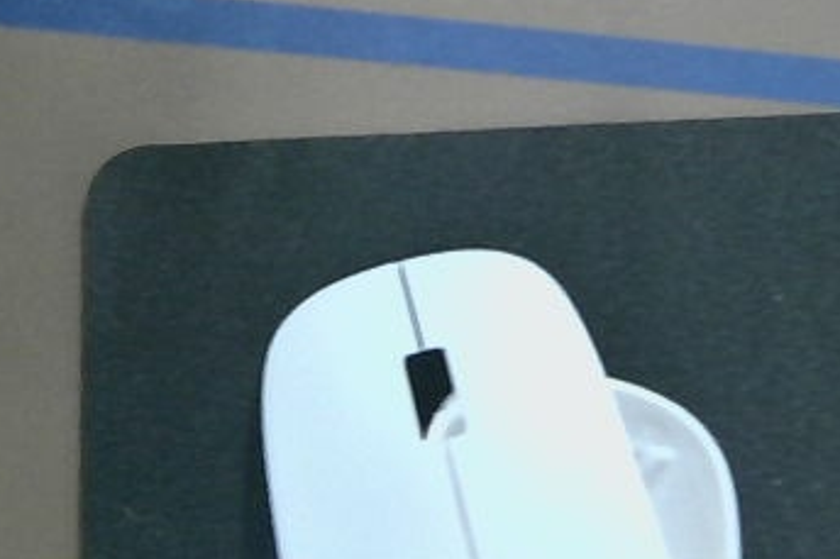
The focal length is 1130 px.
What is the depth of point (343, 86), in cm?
23.5
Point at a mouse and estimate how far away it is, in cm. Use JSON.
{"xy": [396, 555], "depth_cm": 18.8}
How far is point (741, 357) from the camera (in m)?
0.23
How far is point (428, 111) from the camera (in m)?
0.24
